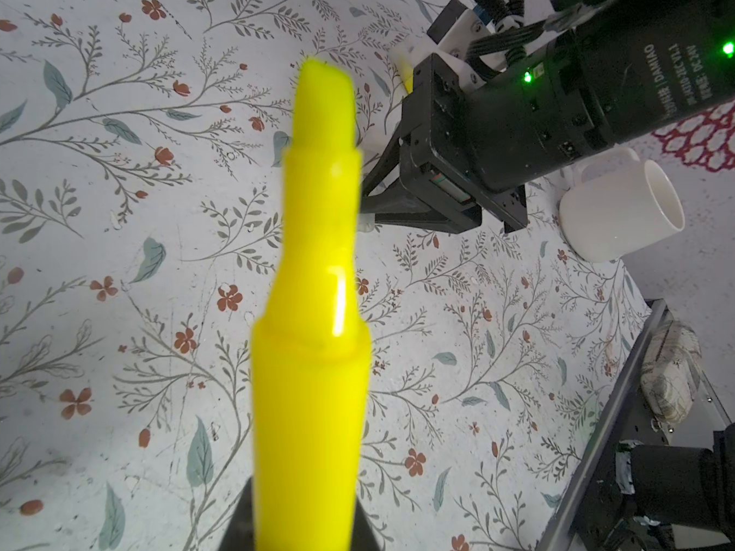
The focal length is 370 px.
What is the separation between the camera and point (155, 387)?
16.9cm

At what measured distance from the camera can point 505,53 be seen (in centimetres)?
24.6

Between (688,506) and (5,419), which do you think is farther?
(688,506)

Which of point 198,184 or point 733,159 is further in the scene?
point 733,159

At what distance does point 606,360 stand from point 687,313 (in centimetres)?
25.5

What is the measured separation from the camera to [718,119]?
1.764 feet

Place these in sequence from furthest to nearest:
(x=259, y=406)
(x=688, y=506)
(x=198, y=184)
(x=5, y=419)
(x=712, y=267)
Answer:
(x=712, y=267)
(x=688, y=506)
(x=198, y=184)
(x=5, y=419)
(x=259, y=406)

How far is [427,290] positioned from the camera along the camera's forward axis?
0.310m

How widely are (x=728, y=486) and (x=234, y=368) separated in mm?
403

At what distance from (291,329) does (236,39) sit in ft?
0.957

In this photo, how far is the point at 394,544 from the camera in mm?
225

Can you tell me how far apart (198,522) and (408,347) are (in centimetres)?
17.1

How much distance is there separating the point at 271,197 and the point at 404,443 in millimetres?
181

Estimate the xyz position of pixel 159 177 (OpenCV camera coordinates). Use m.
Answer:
(-0.124, -0.055, 0.201)

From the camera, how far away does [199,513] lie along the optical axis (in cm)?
16.5

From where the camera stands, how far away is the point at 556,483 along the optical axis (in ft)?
1.117

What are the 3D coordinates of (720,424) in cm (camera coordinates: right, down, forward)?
(48.4, 19.8, 60.0)

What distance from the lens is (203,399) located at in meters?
0.181

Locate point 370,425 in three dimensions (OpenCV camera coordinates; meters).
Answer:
(-0.001, 0.091, 0.238)

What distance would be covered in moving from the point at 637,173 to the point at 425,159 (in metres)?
0.374

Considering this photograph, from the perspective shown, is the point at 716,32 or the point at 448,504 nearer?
the point at 716,32

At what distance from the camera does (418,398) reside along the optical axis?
0.270 metres

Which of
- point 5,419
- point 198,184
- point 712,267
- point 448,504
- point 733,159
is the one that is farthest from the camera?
point 712,267
